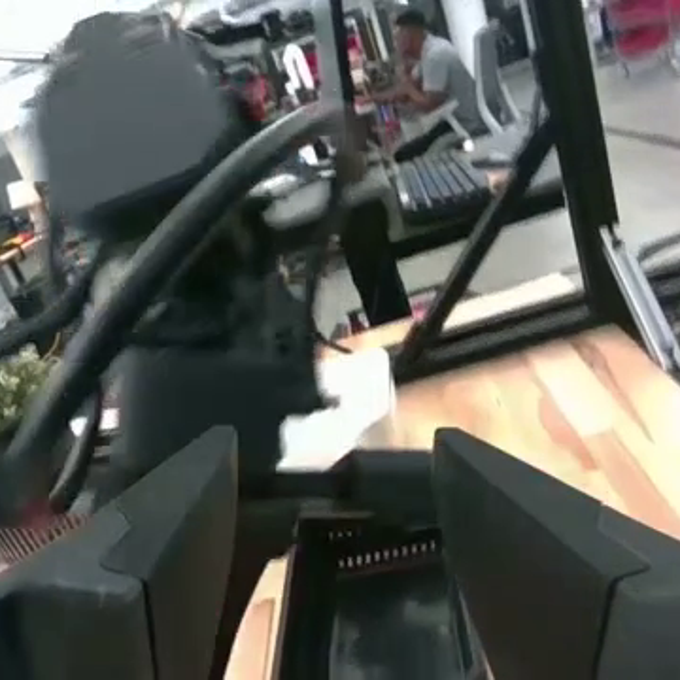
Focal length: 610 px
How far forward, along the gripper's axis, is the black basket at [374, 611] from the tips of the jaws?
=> about 9.8 in
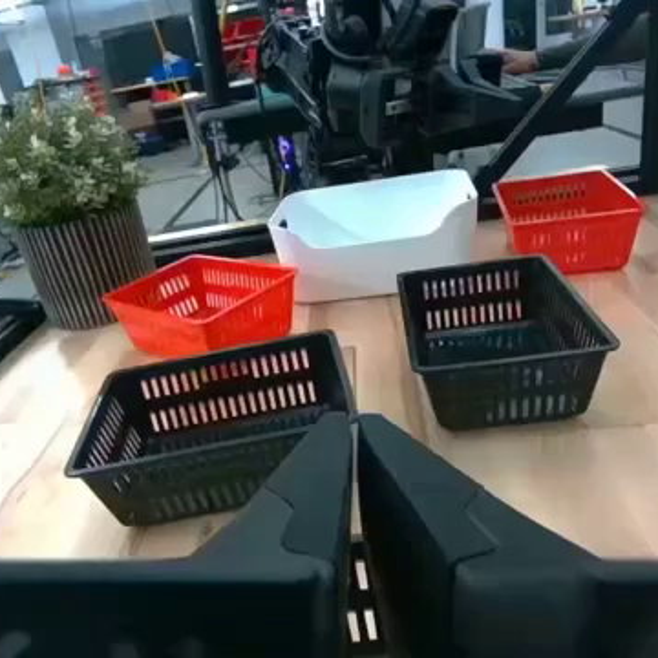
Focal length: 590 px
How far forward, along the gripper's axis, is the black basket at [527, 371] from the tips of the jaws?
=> about 9.1 in
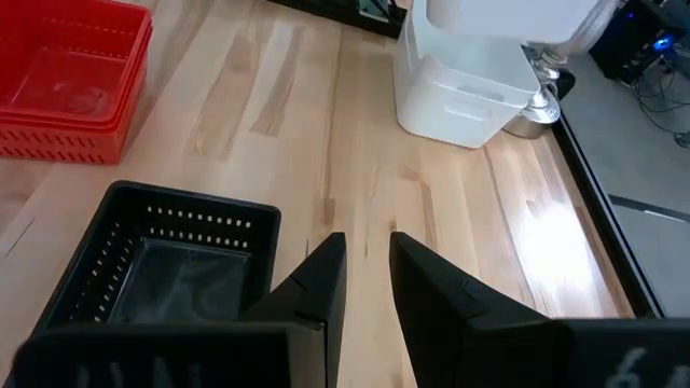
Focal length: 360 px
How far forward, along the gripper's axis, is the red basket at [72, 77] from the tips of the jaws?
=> about 10.0 in
